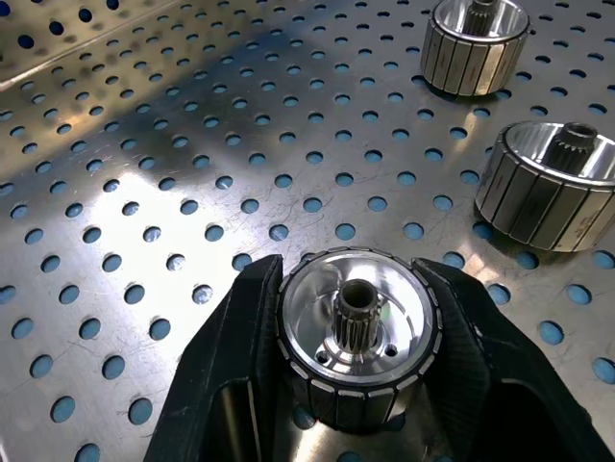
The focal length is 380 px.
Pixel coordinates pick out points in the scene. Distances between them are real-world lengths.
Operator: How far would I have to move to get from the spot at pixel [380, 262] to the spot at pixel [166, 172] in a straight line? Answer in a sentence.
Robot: The spot at pixel [166, 172] lies at a distance from the spot at pixel [380, 262] of about 0.093 meters.
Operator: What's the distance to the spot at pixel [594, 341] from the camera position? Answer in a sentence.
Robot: The estimated depth of the spot at pixel [594, 341] from the camera is 0.098 meters.
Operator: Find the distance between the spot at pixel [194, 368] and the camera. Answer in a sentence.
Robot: The spot at pixel [194, 368] lies at roughly 0.063 meters from the camera.
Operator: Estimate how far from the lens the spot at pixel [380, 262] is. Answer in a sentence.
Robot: In camera coordinates, the spot at pixel [380, 262] has a depth of 0.087 meters.
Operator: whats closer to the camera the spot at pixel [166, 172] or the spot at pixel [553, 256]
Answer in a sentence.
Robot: Between the spot at pixel [166, 172] and the spot at pixel [553, 256], the one that comes first in depth is the spot at pixel [553, 256].
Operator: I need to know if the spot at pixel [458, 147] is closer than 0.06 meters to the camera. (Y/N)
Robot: N
